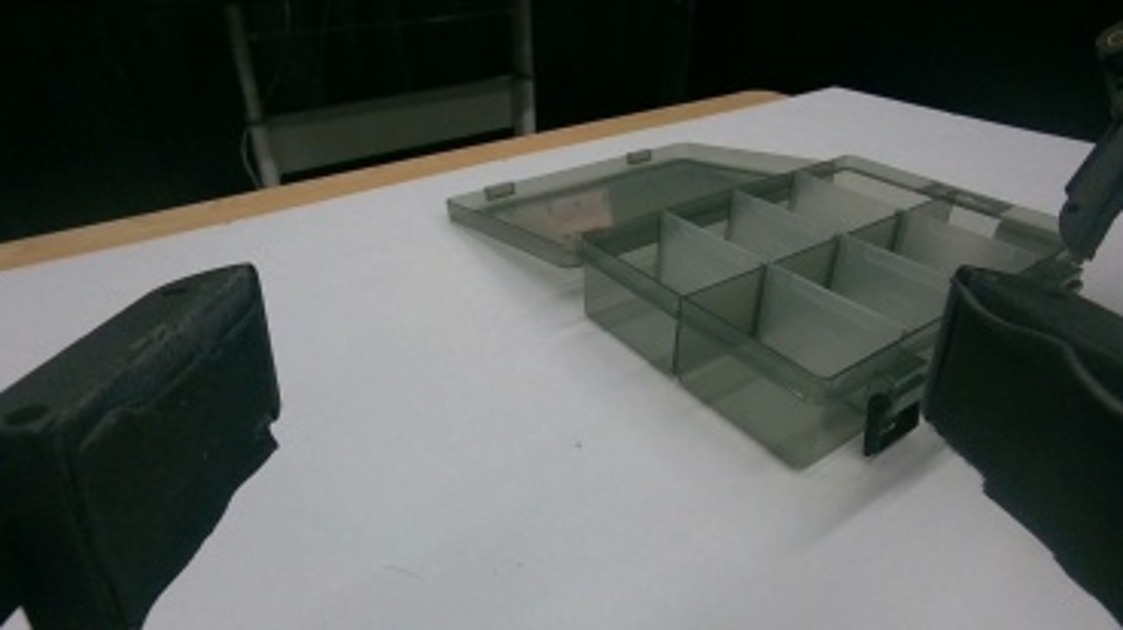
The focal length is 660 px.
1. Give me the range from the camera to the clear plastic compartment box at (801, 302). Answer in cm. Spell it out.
Twenty-six centimetres
